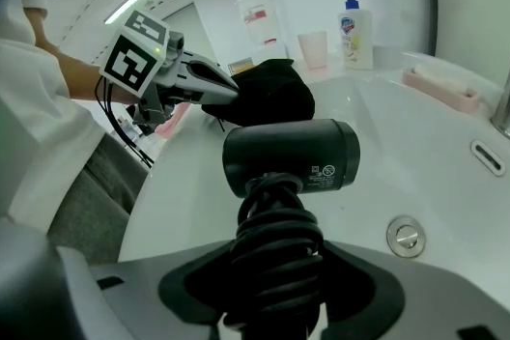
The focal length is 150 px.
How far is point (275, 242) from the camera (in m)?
0.08
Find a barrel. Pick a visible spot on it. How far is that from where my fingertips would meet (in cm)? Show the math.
Where the fingertips would meet: at (267, 236), depth ≈ 10.7 cm
Barrel: at (291, 155), depth ≈ 11.8 cm
Ahead = object depth - fingertip depth = 11.8 - 10.7 = 1.1 cm
Right of the fingertips ≈ 1.9 cm
Down from the fingertips ≈ -6.3 cm
Total distance = √(ahead² + right² + down²) = √(1.1² + 1.9² + (-6.3)²) = 6.7 cm
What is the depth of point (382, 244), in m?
0.17
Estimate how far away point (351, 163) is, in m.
0.12
